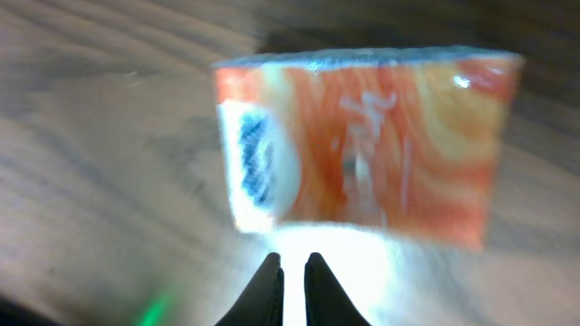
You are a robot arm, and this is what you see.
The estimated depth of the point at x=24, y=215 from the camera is 171 mm.
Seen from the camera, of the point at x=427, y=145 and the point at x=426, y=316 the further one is the point at x=426, y=316.
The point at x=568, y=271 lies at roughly 102 mm from the camera.
